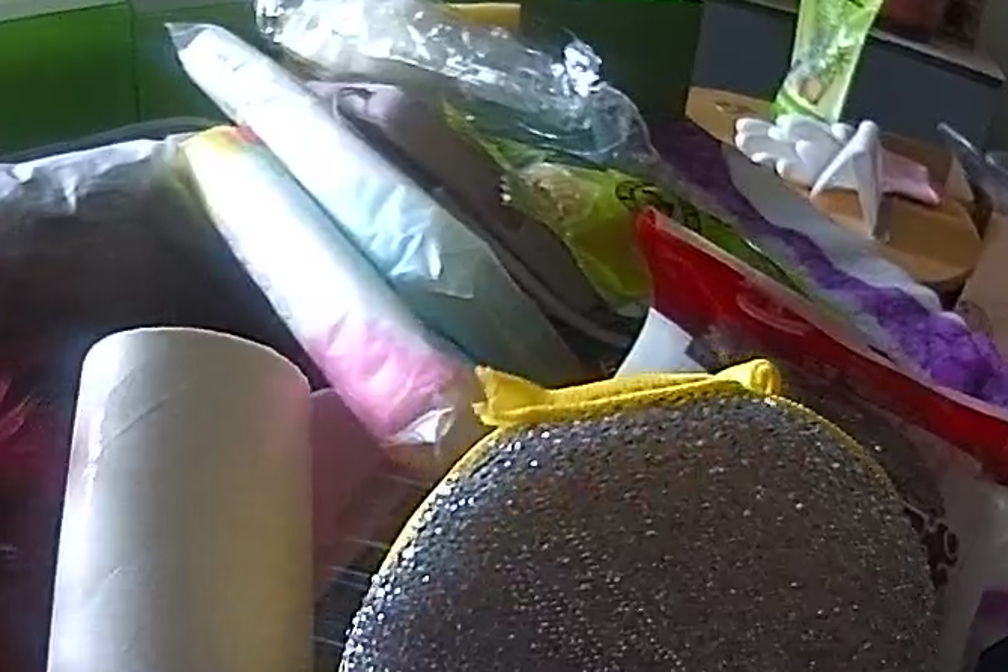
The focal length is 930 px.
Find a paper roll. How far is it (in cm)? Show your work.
Location: (185, 549)
Edge pixels: (50, 639), (310, 639)
Size in the image = 310 - 50 = 260 px
Real size ≈ 4.0 cm
Distance = focal length · real size / size in the image = 930 · 4.0 / 260 = 14.3 cm
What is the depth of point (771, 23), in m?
1.260
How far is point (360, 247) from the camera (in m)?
0.193
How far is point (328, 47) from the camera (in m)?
0.264
